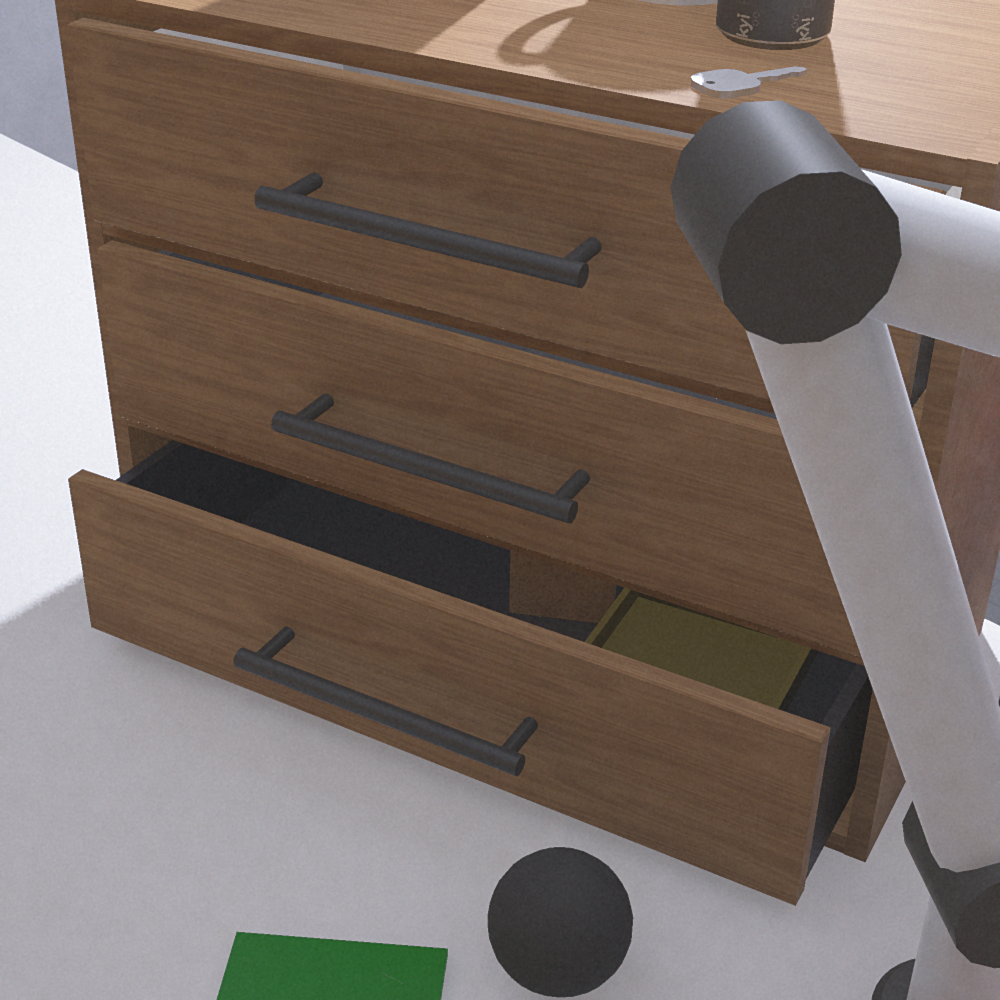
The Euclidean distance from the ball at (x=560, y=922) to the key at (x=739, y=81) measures 37.1cm.
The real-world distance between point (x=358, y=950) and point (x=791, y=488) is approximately 29.6cm.
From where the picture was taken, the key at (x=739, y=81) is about 68.7cm away.
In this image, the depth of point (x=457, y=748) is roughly 78.9cm.
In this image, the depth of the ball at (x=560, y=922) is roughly 70.9cm.
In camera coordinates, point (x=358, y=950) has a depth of 76.3cm.
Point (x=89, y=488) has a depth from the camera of 89.1cm.
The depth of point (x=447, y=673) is 82.0cm.
